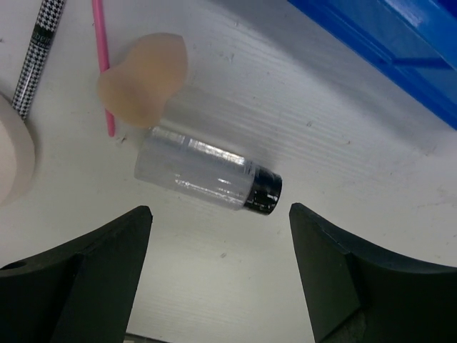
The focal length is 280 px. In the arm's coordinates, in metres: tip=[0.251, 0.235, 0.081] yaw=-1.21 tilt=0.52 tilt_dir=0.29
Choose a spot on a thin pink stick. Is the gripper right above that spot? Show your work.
Thin pink stick: pixel (103, 67)
Going straight down, the gripper lands at: (219, 191)
Offset right in the picture: about -0.069 m
Offset up in the picture: about 0.072 m
Picture right, in the arm's axes = (cos(yaw), sin(yaw)) = (cos(-1.21), sin(-1.21)) = (0.353, -0.936)
Picture up, in the arm's axes = (-sin(yaw), cos(yaw)) = (0.936, 0.353)
Move = offset right * picture right + offset up * picture up = -0.069 * (0.353, -0.936) + 0.072 * (0.936, 0.353) = (0.043, 0.090) m
Target = tip + move = (0.251, 0.235) + (0.043, 0.090) = (0.294, 0.325) m
Length of the move = sqrt(0.043^2 + 0.090^2) = 0.100 m
Lined up (within 0.02 m)? 0.100 >= 0.02, so no
